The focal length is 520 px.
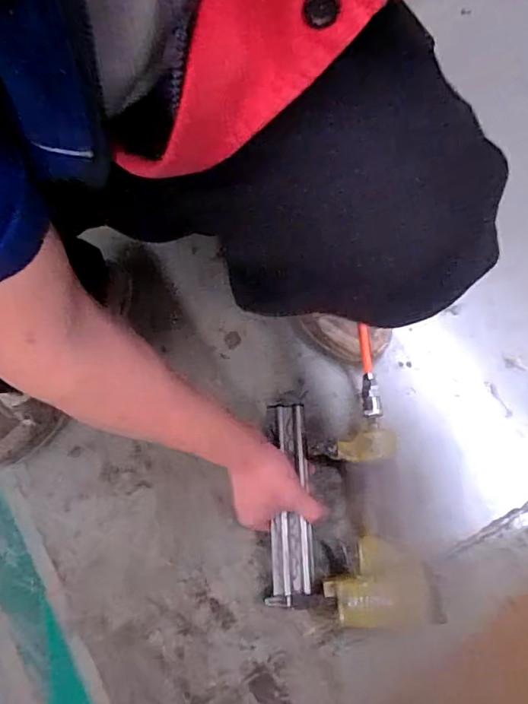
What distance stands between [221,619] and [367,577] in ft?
0.548

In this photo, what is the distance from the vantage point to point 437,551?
57.0cm

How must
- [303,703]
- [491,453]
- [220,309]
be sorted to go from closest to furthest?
1. [303,703]
2. [491,453]
3. [220,309]

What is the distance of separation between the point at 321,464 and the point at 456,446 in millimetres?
166

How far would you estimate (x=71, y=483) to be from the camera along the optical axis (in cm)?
60.1

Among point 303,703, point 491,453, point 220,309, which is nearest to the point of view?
point 303,703

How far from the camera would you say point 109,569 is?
0.572 metres

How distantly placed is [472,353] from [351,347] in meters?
0.163

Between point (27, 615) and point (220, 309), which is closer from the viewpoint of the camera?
point (27, 615)

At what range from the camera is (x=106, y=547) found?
0.580 meters

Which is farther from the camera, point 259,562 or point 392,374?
point 392,374

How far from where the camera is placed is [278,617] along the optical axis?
553 mm

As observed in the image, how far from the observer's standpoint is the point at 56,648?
1.812 feet

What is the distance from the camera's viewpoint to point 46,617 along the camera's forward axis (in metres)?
0.561

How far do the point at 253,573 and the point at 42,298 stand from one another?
1.316 feet

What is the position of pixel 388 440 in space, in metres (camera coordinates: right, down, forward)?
(0.134, 0.095, 0.559)

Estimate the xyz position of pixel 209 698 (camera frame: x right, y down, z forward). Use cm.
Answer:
(-5.5, 35.3, 53.0)

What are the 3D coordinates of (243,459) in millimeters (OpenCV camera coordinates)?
(-20, 103, 499)

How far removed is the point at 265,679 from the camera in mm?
535

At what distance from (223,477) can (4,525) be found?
254 millimetres

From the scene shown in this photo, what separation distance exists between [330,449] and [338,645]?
7.94 inches

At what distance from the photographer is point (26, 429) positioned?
59.2cm

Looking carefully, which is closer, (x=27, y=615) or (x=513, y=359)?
(x=27, y=615)
